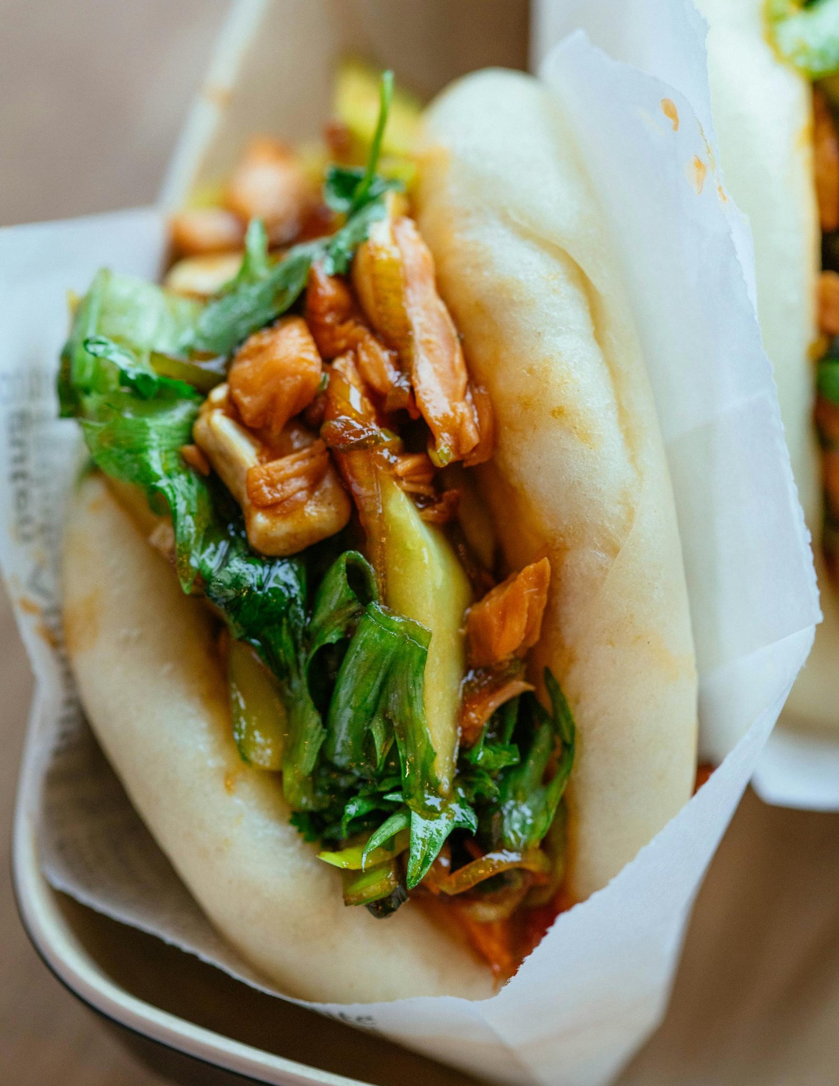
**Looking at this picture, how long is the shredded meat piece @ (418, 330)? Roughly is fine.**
31 mm

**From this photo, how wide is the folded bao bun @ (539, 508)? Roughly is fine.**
80 mm

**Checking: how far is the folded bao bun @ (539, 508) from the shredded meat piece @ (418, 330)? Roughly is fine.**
27 mm

